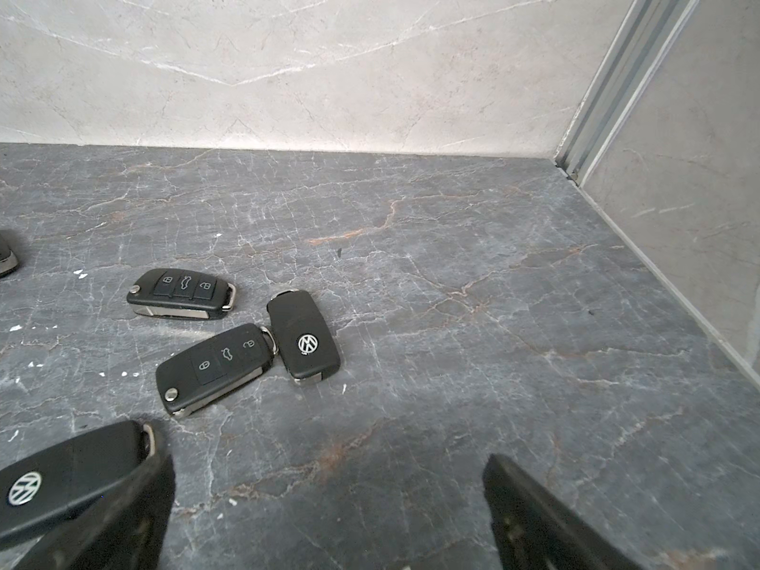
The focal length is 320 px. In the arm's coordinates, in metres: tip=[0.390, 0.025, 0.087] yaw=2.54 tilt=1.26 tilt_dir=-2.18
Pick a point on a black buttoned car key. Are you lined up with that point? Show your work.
Black buttoned car key: at (42, 491)
Where the gripper would land if lowered straight down: (331, 528)
Gap right in the image ≈ -0.131 m
Gap up in the image ≈ 0.008 m
Image right, in the arm's axes = (cos(yaw), sin(yaw)) = (cos(2.54), sin(2.54)) = (-0.824, 0.566)
Image up, in the arm's axes = (-sin(yaw), cos(yaw)) = (-0.566, -0.824)
Move = gap right × image right + gap up × image up = -0.131 × (-0.824, 0.566) + 0.008 × (-0.566, -0.824) = (0.103, -0.081) m
New position = tip + move = (0.390, 0.025) + (0.103, -0.081) = (0.493, -0.056) m
Length of the move = √(0.103² + (-0.081)²) = 0.131 m
Lined up (within 0.02 m)? 0.131 ≥ 0.02, so no
